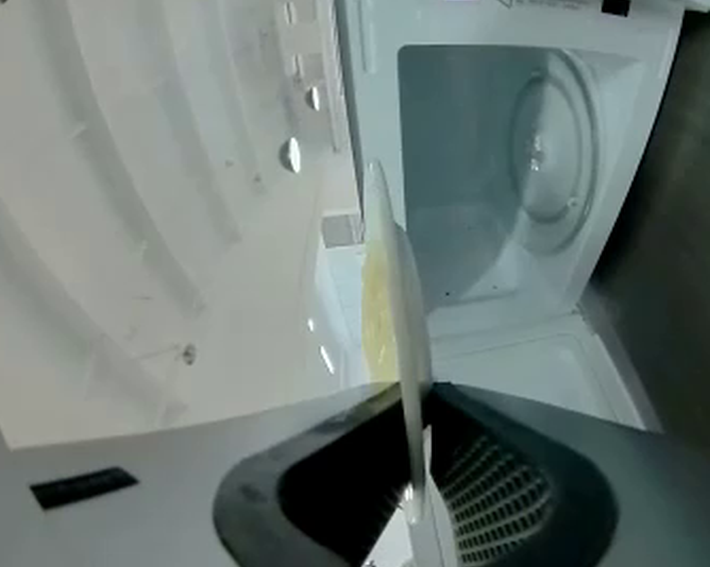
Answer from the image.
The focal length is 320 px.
Q1. Pick the nearer of the surface at x=156, y=400 and the surface at x=604, y=30.
A1. Going with the surface at x=604, y=30.

Q2. Pick the nearer of the surface at x=160, y=43 and the surface at x=541, y=26.
A2. Going with the surface at x=541, y=26.

Q3. What is the true 3D distance from the surface at x=655, y=13 to the surface at x=530, y=7?
A3. That's roughly 10.0cm.

